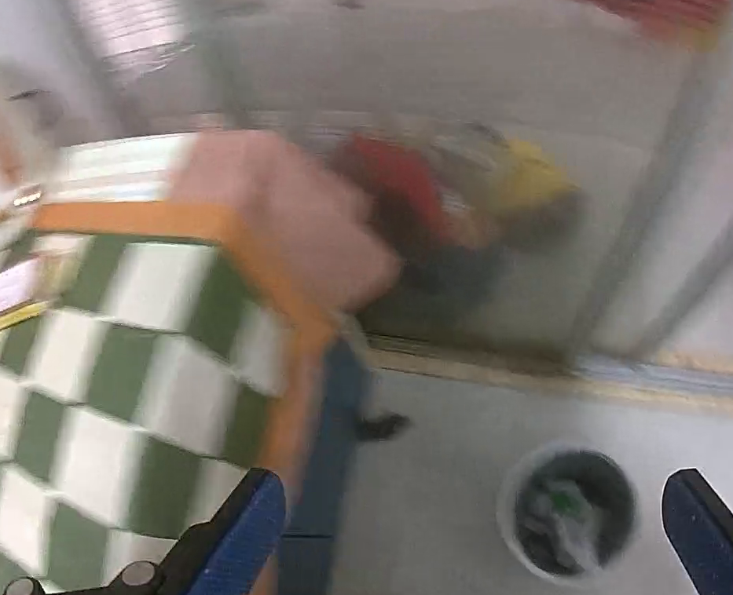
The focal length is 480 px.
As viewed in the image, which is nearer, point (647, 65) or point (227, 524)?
point (227, 524)

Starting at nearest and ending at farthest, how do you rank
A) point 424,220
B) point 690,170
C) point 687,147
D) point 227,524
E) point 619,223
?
point 227,524
point 687,147
point 690,170
point 619,223
point 424,220

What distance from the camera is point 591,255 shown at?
643mm

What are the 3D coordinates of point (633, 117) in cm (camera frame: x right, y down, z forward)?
(26.2, -19.2, 41.2)

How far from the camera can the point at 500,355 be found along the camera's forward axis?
1059 mm

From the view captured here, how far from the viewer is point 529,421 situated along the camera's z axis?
3.243ft

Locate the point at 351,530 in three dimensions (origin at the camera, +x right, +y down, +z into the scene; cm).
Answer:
(-5.0, 49.6, 95.3)

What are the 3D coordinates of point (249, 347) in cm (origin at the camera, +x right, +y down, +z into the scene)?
(-11.3, 4.5, 44.8)

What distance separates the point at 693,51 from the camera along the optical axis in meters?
0.310

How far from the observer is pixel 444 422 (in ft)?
3.366

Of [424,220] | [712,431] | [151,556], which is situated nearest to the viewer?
[151,556]

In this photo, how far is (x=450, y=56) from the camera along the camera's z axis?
0.437 m

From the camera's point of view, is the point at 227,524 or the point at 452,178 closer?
the point at 227,524

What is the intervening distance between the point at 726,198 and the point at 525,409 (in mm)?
660

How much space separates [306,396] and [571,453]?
0.466 meters

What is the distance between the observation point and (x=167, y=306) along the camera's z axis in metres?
0.369

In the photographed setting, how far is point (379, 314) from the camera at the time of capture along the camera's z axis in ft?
3.404

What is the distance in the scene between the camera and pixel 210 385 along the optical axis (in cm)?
39.8

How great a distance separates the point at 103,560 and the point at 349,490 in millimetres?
765

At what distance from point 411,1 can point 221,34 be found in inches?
9.22

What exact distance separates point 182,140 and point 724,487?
1.214m

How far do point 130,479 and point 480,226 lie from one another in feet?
1.796

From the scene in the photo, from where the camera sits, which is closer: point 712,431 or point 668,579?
point 668,579
